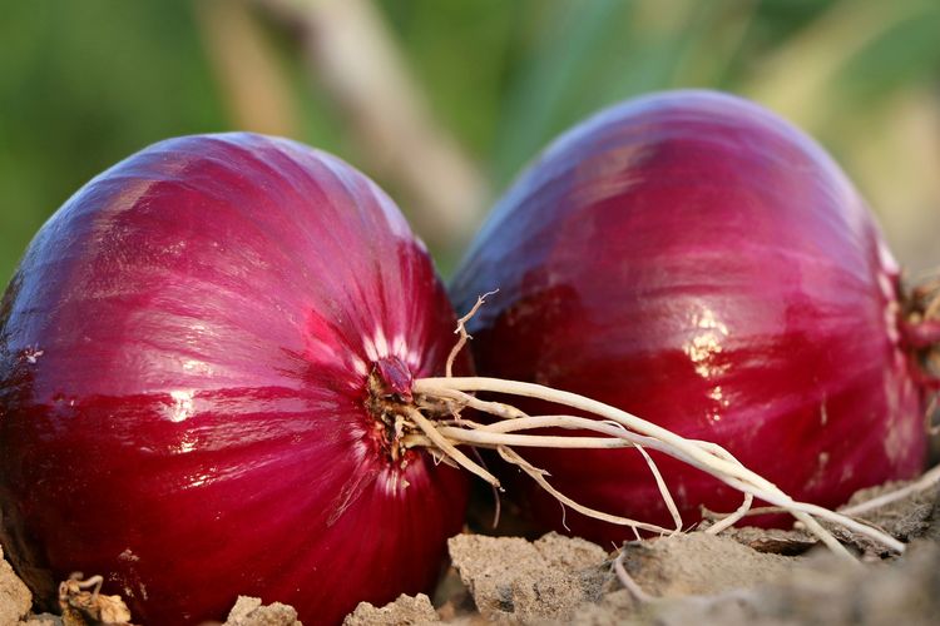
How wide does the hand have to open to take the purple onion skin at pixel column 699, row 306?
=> Around 8.0 cm across.
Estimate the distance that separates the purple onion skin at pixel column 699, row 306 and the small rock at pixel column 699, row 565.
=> Around 5.5 cm, point to point.
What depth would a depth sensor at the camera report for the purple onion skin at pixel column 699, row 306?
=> The purple onion skin at pixel column 699, row 306 sits about 26.9 cm away.
